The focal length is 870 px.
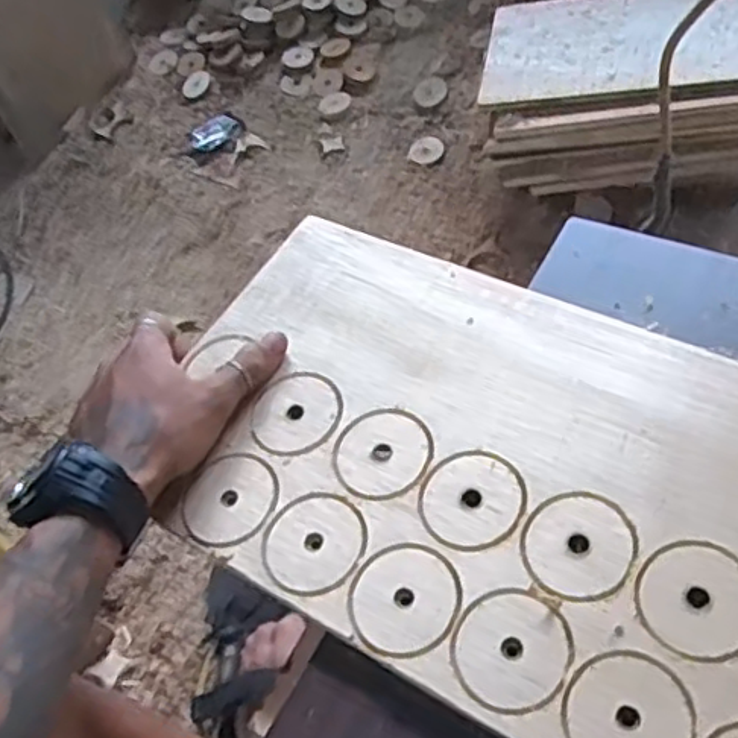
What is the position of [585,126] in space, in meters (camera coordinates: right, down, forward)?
(0.272, -0.305, 1.061)

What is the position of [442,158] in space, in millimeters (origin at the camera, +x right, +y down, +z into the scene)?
(113, -322, 1303)

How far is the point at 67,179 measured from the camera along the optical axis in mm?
1424

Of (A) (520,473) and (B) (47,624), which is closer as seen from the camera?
(B) (47,624)

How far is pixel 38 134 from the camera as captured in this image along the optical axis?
4.840ft

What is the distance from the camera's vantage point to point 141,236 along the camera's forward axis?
4.404ft

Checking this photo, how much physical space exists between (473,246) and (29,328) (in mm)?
648

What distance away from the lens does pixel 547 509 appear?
441 millimetres

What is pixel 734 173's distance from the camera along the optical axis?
1.060m

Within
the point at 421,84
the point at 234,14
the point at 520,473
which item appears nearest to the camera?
the point at 520,473

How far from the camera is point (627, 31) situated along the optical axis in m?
1.123

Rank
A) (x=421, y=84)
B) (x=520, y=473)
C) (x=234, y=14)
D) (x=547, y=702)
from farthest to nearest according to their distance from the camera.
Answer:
(x=234, y=14)
(x=421, y=84)
(x=520, y=473)
(x=547, y=702)

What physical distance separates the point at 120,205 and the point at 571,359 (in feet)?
3.454

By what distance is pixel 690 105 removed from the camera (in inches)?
41.28

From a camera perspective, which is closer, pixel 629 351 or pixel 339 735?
pixel 339 735

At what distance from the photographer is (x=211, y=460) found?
50.8cm

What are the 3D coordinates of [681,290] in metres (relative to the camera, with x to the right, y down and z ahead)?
(0.191, -0.048, 0.521)

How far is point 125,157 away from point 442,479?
44.81 inches

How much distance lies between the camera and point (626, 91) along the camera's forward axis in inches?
41.96

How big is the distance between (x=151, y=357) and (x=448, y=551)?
0.200m

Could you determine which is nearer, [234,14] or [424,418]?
[424,418]

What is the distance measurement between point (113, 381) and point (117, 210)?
0.946m

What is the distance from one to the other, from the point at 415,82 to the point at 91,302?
0.624 meters
